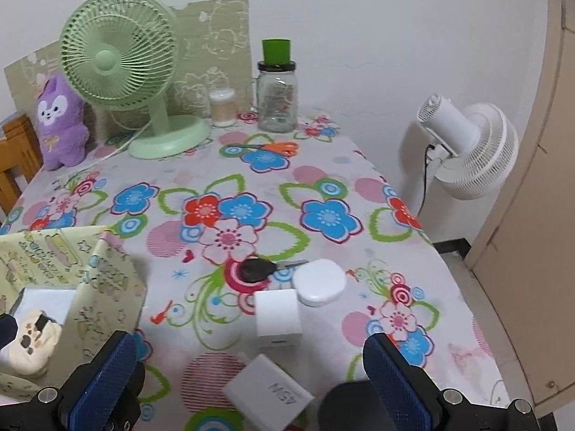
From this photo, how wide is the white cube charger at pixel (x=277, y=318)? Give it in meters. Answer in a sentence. The width across the white cube charger at pixel (x=277, y=318) works out to 0.038 m.
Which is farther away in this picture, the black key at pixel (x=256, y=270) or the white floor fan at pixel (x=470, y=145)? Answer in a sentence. Measured from the camera, the farther of the black key at pixel (x=256, y=270) and the white floor fan at pixel (x=470, y=145) is the white floor fan.
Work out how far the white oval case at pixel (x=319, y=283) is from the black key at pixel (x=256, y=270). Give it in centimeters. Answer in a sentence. The straight-line distance between the white oval case at pixel (x=319, y=283) and the black key at pixel (x=256, y=270) is 6.8 cm.
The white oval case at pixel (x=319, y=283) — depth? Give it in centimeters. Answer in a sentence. The camera is separated from the white oval case at pixel (x=319, y=283) by 27.0 cm.
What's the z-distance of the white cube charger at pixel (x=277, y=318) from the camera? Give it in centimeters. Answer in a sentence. From the lens, the white cube charger at pixel (x=277, y=318) is about 24.1 cm away.
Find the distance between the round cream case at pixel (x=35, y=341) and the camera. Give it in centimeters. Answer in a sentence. The distance between the lens and the round cream case at pixel (x=35, y=341) is 23.4 cm.
